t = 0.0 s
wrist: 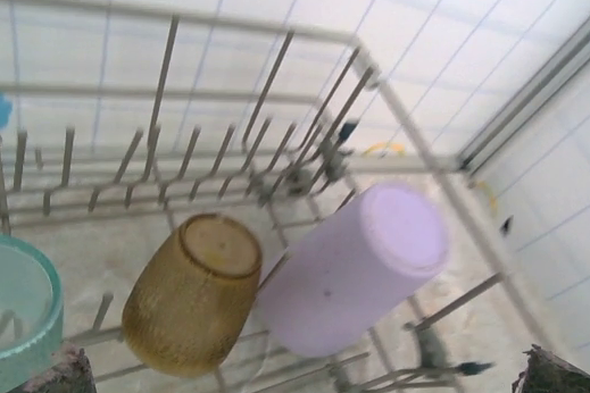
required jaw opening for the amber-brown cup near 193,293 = 6.4 centimeters
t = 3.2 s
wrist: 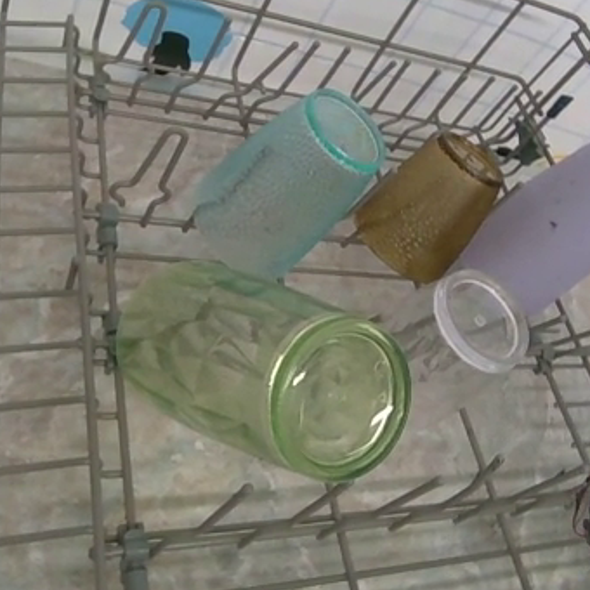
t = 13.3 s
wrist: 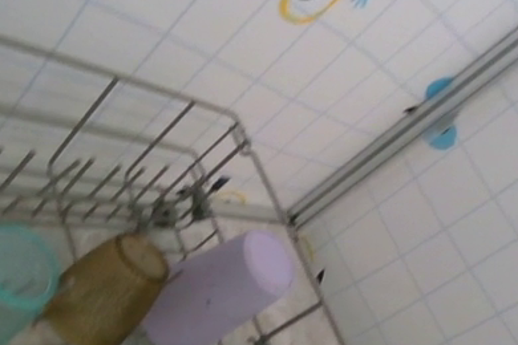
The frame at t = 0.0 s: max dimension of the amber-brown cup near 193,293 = 9.7 centimeters
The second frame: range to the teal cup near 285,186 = 36.0 centimeters
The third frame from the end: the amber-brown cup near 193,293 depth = 23.3 centimeters
